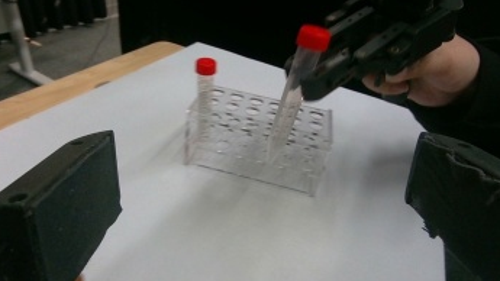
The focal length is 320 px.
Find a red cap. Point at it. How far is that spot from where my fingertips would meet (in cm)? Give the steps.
Where the fingertips would meet: at (262, 151), depth ≈ 11.2 cm
Red cap: at (313, 35), depth ≈ 20.6 cm
Ahead = object depth − fingertip depth = 20.6 − 11.2 = 9.4 cm
Right of the fingertips ≈ 4.3 cm
Down from the fingertips ≈ -7.1 cm
Straight-line distance = √(ahead² + right² + down²) = √(9.4² + 4.3² + (-7.1)²) = 12.5 cm
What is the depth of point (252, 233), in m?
0.302
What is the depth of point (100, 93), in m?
0.477
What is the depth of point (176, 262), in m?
0.268
